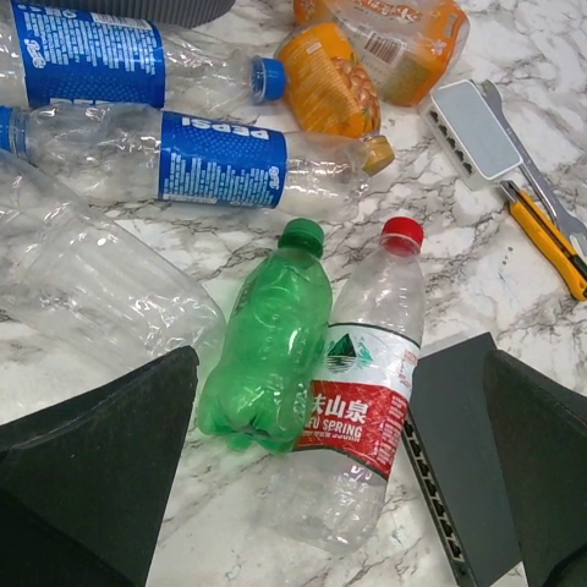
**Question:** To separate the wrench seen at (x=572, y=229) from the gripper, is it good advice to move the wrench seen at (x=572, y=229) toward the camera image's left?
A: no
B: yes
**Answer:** A

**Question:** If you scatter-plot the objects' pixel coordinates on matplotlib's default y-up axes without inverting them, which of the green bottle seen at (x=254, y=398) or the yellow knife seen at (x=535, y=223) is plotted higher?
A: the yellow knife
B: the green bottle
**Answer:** B

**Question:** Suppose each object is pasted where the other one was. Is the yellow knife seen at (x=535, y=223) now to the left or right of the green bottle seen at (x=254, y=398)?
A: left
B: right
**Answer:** A

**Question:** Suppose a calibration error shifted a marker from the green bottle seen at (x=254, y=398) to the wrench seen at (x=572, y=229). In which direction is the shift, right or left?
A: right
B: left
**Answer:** A

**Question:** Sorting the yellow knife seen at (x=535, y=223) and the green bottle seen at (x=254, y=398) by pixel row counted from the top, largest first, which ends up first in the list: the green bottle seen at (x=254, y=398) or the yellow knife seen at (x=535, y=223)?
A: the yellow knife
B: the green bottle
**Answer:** B

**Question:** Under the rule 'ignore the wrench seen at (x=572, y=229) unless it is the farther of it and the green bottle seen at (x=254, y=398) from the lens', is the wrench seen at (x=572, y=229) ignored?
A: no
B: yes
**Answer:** A

